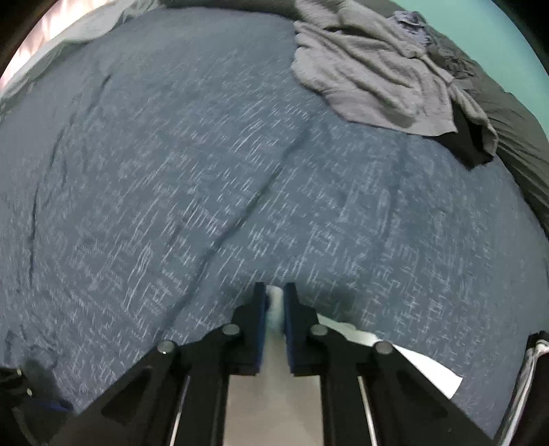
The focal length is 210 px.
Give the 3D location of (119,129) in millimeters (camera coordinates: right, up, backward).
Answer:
(-175, 119, -162)

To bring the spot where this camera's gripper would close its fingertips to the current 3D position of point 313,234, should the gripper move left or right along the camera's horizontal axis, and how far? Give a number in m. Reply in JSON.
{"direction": "right", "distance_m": 0.026}

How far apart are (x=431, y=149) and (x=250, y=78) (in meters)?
0.277

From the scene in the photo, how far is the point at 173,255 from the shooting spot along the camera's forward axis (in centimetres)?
13.4

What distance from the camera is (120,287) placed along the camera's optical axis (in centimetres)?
12.0

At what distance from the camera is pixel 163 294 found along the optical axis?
12.5 centimetres

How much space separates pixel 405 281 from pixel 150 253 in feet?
0.673

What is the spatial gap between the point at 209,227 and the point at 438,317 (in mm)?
221

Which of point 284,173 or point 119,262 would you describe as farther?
point 284,173

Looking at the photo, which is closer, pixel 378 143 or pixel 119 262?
pixel 119 262

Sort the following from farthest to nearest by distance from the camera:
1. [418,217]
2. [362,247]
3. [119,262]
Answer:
[418,217] > [362,247] > [119,262]

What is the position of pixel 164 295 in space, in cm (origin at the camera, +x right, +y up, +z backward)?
(-7.6, -4.0, -12.5)

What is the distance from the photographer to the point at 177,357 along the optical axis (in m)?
0.063

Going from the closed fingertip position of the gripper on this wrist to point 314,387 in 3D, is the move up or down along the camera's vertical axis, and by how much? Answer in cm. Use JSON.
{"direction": "down", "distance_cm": 6.6}

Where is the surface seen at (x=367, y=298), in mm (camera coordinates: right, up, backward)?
(69, -48, -148)

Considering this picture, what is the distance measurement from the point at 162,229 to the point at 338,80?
26.7 centimetres

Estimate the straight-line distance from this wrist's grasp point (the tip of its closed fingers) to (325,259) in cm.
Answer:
4.5

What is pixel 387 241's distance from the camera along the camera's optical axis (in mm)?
167

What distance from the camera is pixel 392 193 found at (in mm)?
187

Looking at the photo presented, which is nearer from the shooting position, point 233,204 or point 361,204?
point 233,204

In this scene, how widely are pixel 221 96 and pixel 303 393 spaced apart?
28.9 cm

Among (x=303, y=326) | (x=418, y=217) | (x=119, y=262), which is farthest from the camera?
(x=418, y=217)

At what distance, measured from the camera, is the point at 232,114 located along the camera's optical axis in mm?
187

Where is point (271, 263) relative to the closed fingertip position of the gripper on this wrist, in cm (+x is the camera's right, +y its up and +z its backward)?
(-0.5, 1.8, -1.6)

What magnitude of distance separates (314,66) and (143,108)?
230 mm

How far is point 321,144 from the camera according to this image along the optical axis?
19.2 centimetres

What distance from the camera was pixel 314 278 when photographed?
0.146 metres
